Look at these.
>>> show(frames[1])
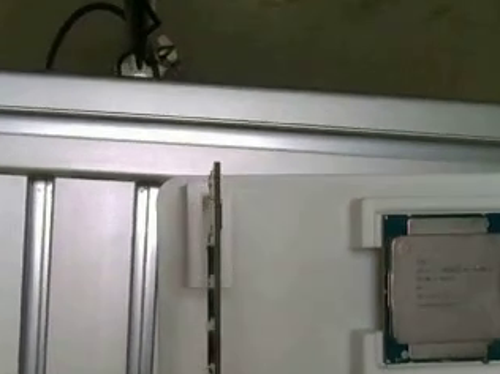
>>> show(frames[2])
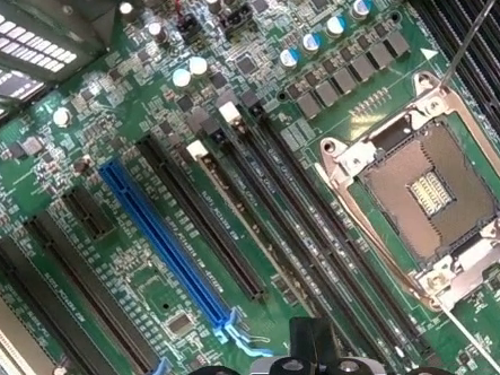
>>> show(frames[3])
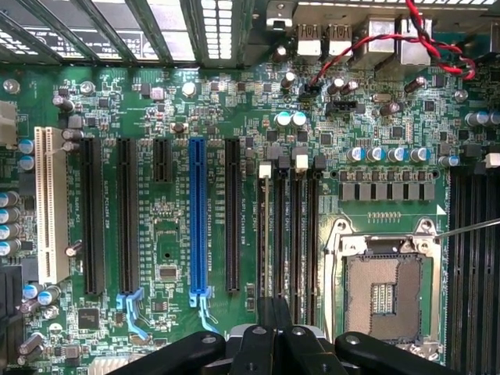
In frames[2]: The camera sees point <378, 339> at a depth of 219 mm.
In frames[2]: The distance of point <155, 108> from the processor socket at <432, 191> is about 140 mm.
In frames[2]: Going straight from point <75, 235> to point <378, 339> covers 154 mm.
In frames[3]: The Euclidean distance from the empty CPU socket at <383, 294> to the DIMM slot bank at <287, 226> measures 77 mm.
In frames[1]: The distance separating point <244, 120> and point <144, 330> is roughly 86 mm.
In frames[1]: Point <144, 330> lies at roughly 221 mm from the camera.
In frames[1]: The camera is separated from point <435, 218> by 224 mm.
